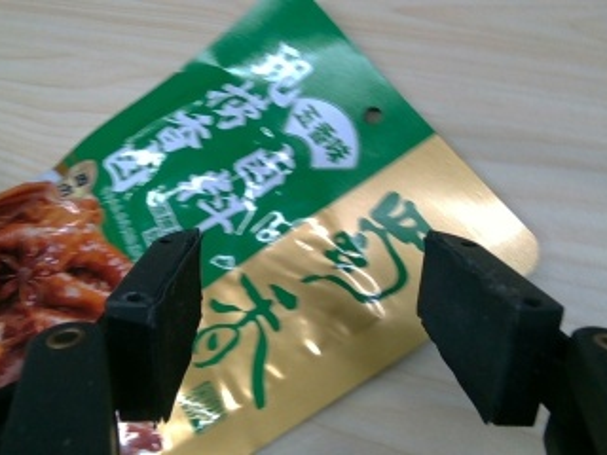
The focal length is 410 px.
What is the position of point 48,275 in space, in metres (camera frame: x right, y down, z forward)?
(-0.106, 0.020, 0.163)

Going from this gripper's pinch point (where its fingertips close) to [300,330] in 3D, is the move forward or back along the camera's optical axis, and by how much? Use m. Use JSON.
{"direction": "forward", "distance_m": 0.034}

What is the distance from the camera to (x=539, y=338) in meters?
0.070

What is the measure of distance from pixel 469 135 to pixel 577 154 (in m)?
0.037

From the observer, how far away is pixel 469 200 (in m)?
0.154

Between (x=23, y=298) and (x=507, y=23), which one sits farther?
(x=507, y=23)

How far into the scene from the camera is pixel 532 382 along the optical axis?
7.2 centimetres

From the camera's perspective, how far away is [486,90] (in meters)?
0.173

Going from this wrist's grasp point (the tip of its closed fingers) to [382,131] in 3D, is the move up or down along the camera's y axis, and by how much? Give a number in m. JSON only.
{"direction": "up", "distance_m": 0.045}

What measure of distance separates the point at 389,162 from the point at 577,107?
2.90 inches

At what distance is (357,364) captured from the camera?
0.142 m

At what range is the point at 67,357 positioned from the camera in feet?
0.192

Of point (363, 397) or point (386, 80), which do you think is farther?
point (386, 80)

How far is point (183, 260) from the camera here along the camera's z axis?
0.275ft

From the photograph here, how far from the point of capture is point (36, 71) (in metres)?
0.222

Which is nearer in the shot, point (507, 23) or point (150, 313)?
point (150, 313)

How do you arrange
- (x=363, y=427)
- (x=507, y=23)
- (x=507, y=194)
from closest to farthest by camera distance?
(x=363, y=427), (x=507, y=194), (x=507, y=23)

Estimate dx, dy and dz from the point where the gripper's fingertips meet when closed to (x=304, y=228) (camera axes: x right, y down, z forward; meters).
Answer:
(0.000, -0.006, 0.046)

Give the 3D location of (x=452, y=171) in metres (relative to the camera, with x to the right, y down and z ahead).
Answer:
(0.055, -0.021, 0.158)

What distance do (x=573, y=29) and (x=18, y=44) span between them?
0.942ft

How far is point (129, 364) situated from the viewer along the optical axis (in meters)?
0.068

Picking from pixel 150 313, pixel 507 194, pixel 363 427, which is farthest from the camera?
pixel 507 194

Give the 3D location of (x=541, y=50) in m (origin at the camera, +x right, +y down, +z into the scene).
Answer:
(0.096, -0.072, 0.175)

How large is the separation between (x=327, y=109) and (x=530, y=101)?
3.11 inches

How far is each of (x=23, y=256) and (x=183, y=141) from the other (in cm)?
8.5

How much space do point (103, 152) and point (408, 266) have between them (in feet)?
0.464

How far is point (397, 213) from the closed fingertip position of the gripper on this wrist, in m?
0.057
